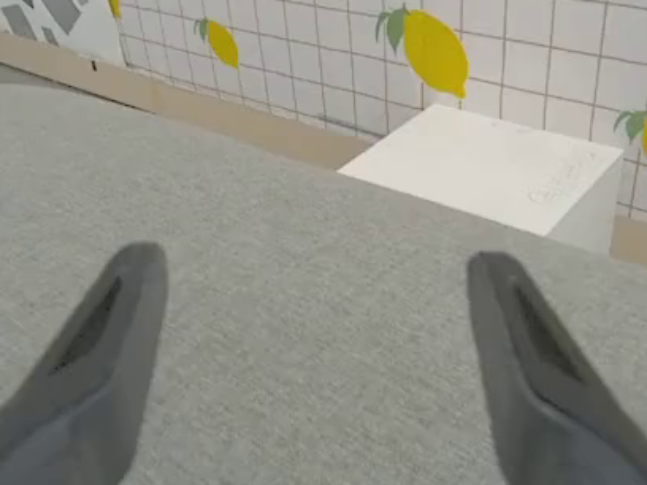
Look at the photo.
> Please compute the straight-line distance between the point at (614, 42) and the point at (321, 203). (in cm)
51.4 cm
> Find the distance between the point at (356, 221) and the camera. (in cm)
31.6 cm
> Estimate the distance that separates the point at (585, 400) and the point at (624, 57). (in cm)
72.5 cm
> Looking at this photo, what's the depth of the point at (113, 338), in cm?
9.3 cm
> What's the camera depth reading for the point at (585, 400), in cm?
8.4 cm
> In this picture, how far from the camera is the point at (614, 42), in cm?
73.2 cm
> Tell me the distance from the viewpoint to the point at (321, 203). (in cm)
33.0 cm
> For this image, determine the depth of the point at (624, 57). (in cm)
73.6 cm
